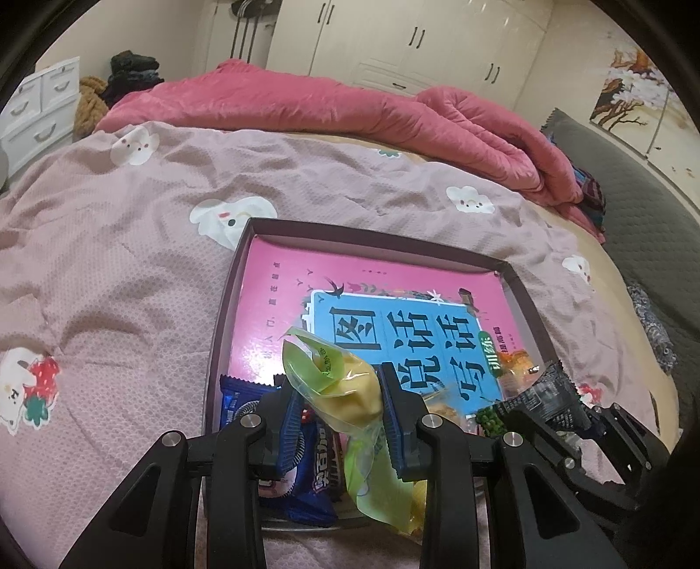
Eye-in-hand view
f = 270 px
which is nearer, the point @ (346, 390) or the bed @ (131, 272)
Answer: point @ (346, 390)
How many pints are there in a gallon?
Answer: There are 8 pints in a gallon.
The pink book @ (306, 285) or pixel (351, 459), which one's closer?
Answer: pixel (351, 459)
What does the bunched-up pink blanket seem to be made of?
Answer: Soft, plush fabric
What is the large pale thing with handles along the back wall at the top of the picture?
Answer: A set of cabinets
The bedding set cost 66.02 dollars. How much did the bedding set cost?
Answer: The bedding set cost 66.02 dollars.
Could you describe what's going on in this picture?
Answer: A black gripper is holding a small wrapped item with a green and clear wrapper above a shallow box on a bed. The box contains a pink and blue book with Chinese characters and some packaged snacks. Behind it are a bunched-up pink blanket and pale cabinets.
